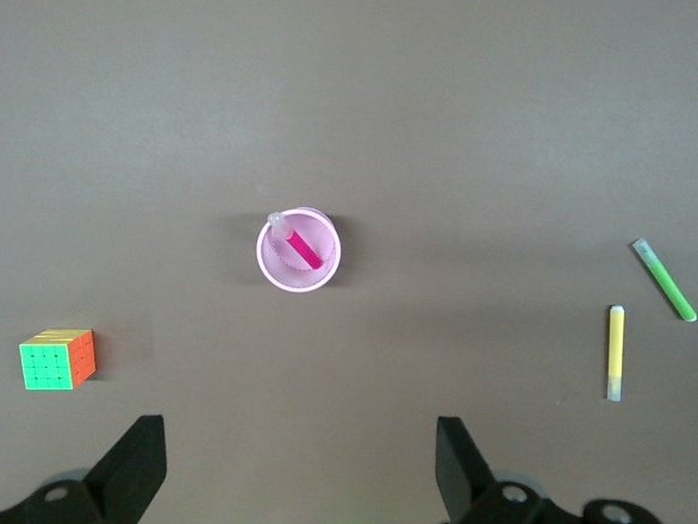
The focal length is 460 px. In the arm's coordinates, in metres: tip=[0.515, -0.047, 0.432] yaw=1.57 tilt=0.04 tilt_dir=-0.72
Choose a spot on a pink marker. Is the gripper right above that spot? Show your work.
Pink marker: pixel (282, 229)
Where the gripper would land: (330, 279)
Offset right in the image ≈ -0.046 m
Offset up in the image ≈ 0.068 m
Image right, in the arm's axes = (cos(yaw), sin(yaw)) = (cos(1.57), sin(1.57)) = (0.001, 1.000)
Image up, in the arm's axes = (-sin(yaw), cos(yaw)) = (-1.000, 0.001)
Move = offset right · image right + offset up · image up = -0.046 · (0.001, 1.000) + 0.068 · (-1.000, 0.001) = (-0.068, -0.046) m
Goal = tip + move = (0.515, -0.047) + (-0.068, -0.046) = (0.447, -0.093) m
Distance to move = √((-0.068)² + (-0.046)²) = 0.082 m
Lined up (within 0.02 m)? 0.082 ≥ 0.02, so no
